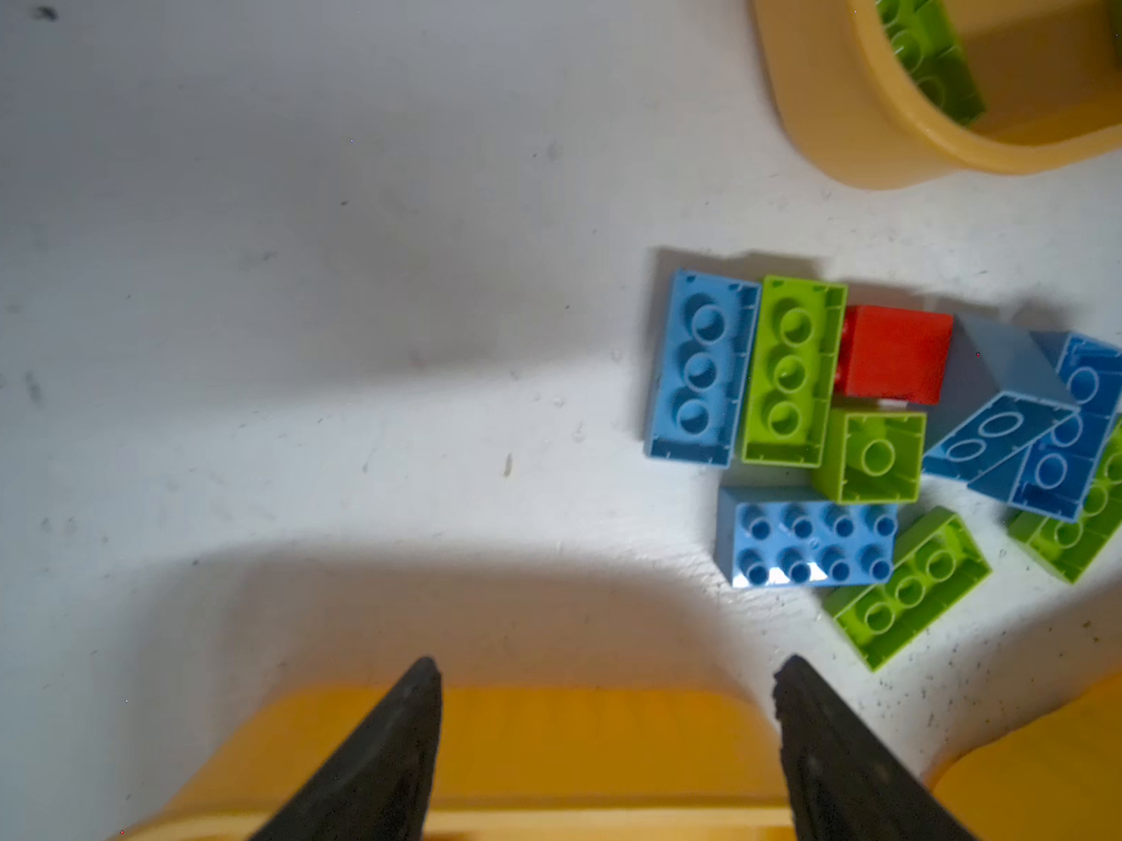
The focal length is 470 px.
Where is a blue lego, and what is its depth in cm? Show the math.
Position in the image: (714, 305)
Edge pixels: (659, 361), (745, 376)
Size in pixels = sqrt((745 - 659)^2 + (376 - 361)^2) = 87 px
Real size ≈ 3.2 cm
Depth = focal length * real size / size in pixels = 470 * 3.2 / 87 = 17.3 cm
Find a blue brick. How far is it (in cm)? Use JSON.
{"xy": [1004, 392], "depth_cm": 15.7}
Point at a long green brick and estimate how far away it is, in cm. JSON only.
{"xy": [1060, 544], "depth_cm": 19.9}
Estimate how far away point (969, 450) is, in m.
0.187
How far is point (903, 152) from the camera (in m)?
0.130
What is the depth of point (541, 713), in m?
0.176
